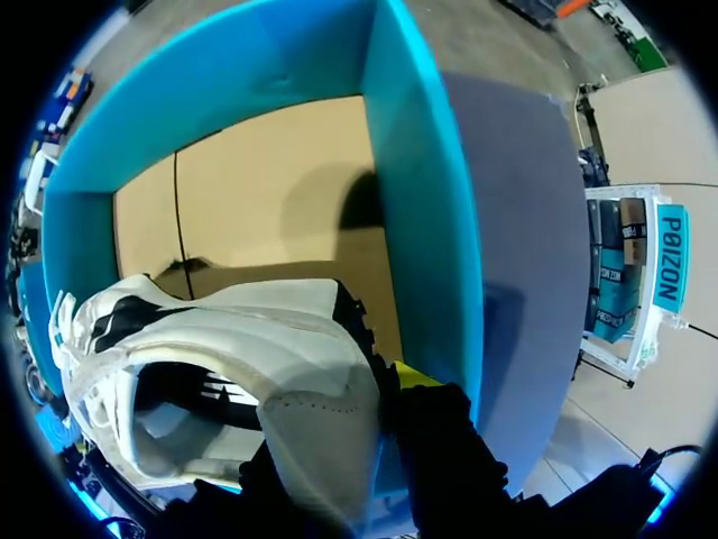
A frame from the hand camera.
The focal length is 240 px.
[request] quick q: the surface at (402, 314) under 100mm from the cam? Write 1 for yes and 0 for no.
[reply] 0
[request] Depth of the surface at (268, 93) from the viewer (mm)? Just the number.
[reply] 143
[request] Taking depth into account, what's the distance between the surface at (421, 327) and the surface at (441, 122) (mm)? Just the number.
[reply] 122
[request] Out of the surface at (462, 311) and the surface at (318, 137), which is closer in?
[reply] surface at (462, 311)
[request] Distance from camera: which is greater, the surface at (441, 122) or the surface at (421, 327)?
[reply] surface at (421, 327)
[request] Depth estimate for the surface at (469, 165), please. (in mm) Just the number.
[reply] 212
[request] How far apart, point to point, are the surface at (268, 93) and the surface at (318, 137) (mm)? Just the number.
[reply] 65
